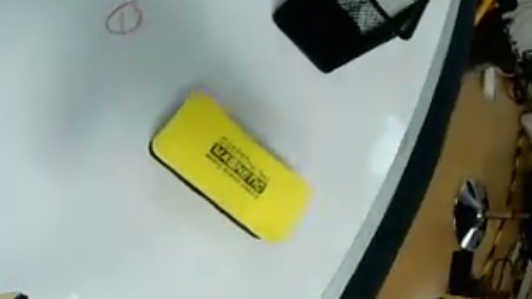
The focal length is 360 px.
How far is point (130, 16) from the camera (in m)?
0.25
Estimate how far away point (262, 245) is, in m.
0.26
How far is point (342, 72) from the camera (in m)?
0.31
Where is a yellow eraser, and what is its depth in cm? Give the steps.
Location: (201, 143)
Endpoints: (172, 118), (297, 223)
Size in pixels = √((297 − 172)² + (223 − 118)²) = 163 px
Physical size ≈ 11.1 cm
Distance from the camera = focal length × physical size / size in pixels = 360 × 11.1 / 163 = 24.5 cm
